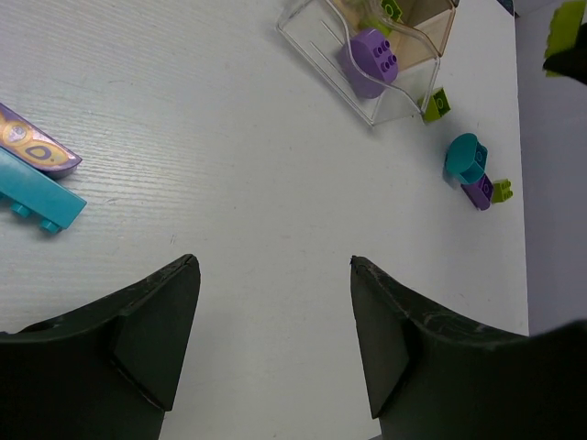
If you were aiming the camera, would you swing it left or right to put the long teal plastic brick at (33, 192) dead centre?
Left

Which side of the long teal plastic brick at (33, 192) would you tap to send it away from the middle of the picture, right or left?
Right

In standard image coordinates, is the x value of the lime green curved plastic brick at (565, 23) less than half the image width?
No

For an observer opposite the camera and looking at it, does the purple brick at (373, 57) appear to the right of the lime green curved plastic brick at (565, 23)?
Yes

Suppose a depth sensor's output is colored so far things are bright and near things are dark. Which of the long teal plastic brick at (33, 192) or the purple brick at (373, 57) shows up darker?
The long teal plastic brick

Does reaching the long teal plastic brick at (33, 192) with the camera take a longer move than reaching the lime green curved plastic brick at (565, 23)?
No

